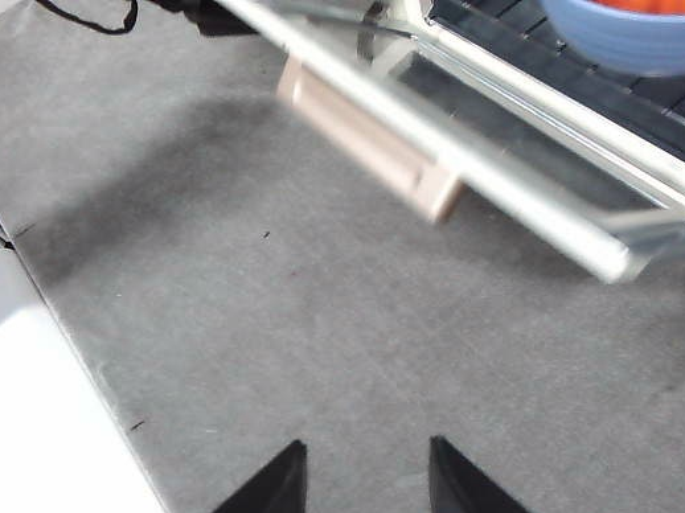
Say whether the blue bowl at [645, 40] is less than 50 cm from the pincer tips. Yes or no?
yes
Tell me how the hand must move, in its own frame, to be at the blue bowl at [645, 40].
right 12.0 cm; up 8.9 cm; forward 17.9 cm
